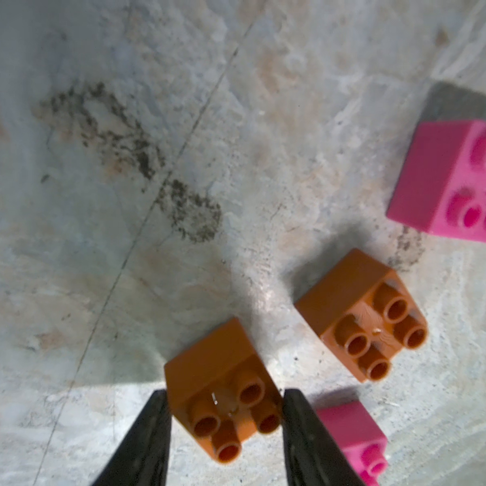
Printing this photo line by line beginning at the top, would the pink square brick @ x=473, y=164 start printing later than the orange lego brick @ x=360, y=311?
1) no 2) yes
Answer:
1)
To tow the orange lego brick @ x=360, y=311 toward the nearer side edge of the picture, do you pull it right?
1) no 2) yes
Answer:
2)
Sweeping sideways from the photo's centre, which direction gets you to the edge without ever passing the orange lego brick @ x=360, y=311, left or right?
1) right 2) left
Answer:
2)
